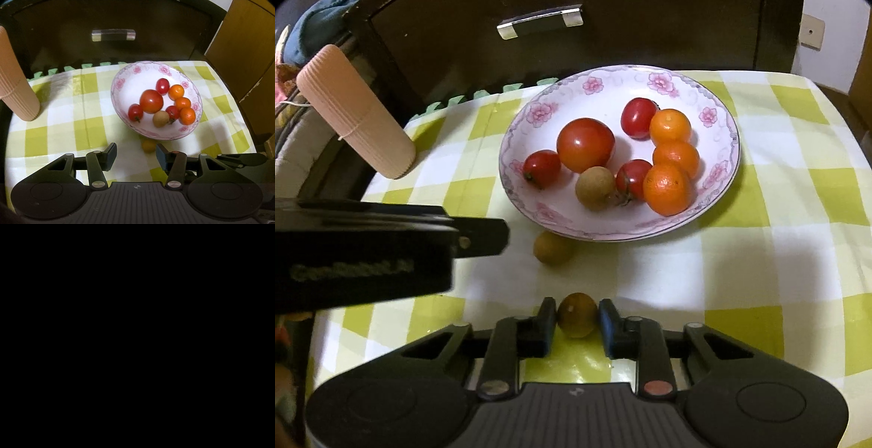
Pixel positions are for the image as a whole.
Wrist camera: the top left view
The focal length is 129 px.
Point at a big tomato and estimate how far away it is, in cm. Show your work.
Pixel: (151, 101)
Edge pixels: (145, 90), (157, 111)
Apparent span = √((157 − 145)² + (111 − 90)²) = 24 px
Physical span ≈ 4.3 cm
Depth = focal length × physical span / apparent span = 129 × 4.3 / 24 = 23.1 cm
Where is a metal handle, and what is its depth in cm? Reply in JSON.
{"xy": [113, 35], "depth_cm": 22.4}
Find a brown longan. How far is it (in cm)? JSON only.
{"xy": [161, 119], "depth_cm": 21.8}
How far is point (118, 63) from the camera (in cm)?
30.7
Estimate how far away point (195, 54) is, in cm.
33.1
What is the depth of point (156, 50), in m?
0.301
